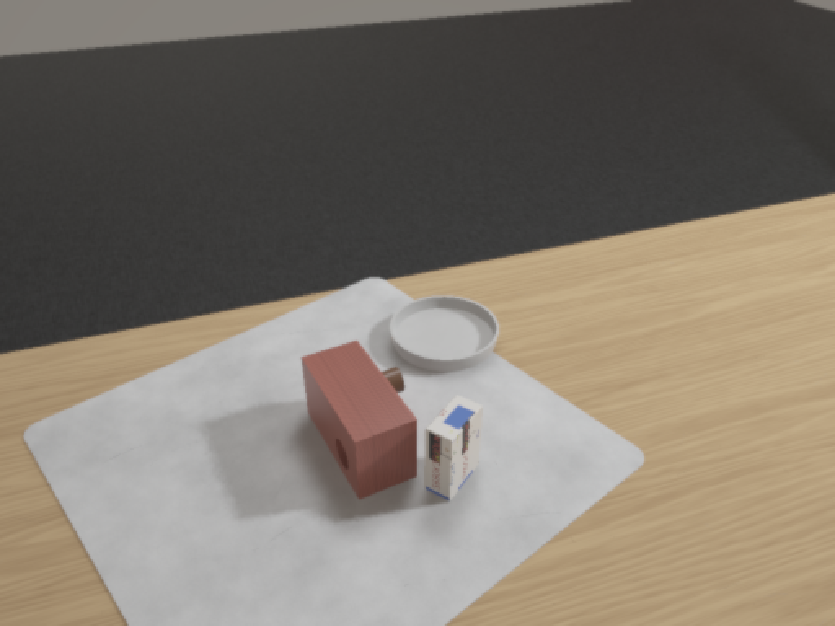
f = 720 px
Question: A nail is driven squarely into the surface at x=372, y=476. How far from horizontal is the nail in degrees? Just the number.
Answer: 0

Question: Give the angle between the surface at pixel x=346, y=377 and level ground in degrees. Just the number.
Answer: 0

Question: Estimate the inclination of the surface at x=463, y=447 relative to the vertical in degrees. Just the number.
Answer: 0

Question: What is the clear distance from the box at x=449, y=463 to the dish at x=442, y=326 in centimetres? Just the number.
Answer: 9

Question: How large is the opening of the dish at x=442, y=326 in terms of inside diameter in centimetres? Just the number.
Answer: 9

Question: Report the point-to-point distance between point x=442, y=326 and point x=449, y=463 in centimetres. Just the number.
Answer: 19

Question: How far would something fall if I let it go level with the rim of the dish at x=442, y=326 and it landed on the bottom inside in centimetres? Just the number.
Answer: 1

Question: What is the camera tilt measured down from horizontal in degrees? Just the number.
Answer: 35

